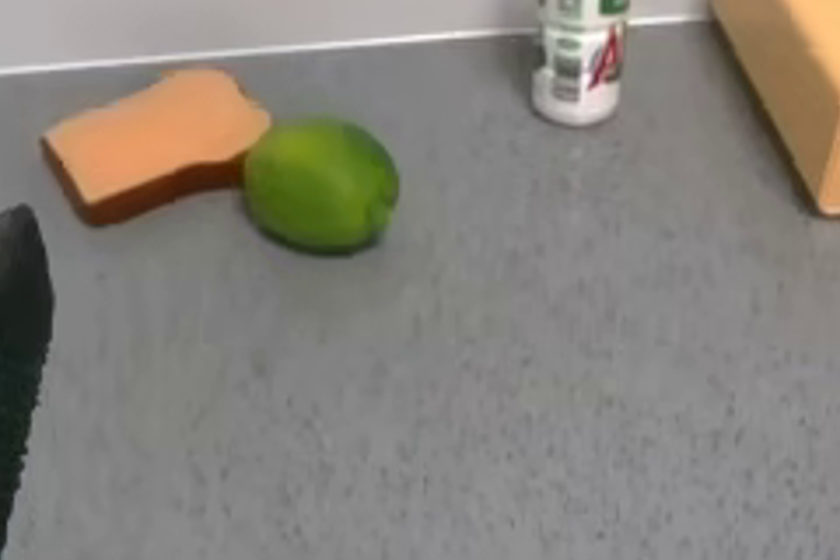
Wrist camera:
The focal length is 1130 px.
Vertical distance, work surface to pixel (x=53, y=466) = 0.0 cm.
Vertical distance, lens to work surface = 39.0 cm.
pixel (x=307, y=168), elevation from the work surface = 5.1 cm.
